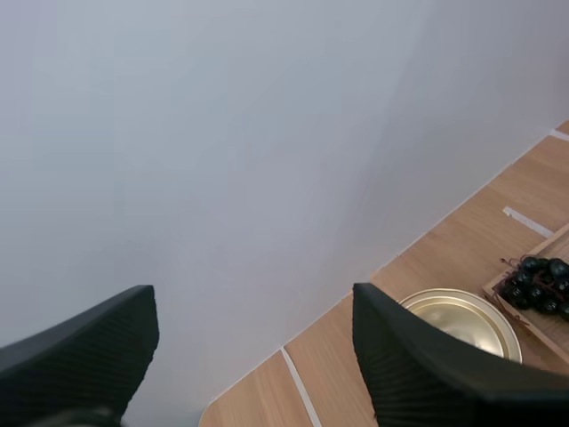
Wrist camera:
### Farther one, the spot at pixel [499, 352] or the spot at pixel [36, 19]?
the spot at pixel [499, 352]

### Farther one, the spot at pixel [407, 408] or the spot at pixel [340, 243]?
the spot at pixel [340, 243]

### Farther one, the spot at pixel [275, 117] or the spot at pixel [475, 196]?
the spot at pixel [475, 196]

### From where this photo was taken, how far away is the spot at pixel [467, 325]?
42.5 cm

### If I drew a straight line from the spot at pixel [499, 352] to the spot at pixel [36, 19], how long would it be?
54.9 cm

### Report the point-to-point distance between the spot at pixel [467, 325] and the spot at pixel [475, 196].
27.2 cm

